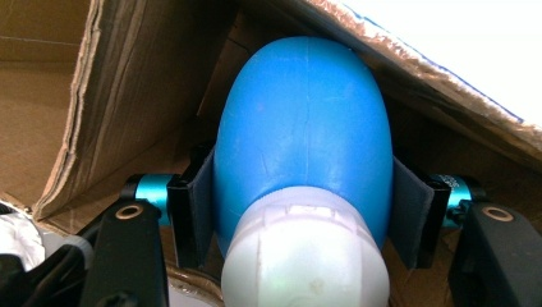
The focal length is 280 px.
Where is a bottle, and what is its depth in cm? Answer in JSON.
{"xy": [302, 173], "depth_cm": 7.7}
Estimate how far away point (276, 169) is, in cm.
7.8
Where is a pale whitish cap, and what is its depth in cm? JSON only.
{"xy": [303, 259], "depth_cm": 5.6}
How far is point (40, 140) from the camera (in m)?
0.118
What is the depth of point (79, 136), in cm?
7.8
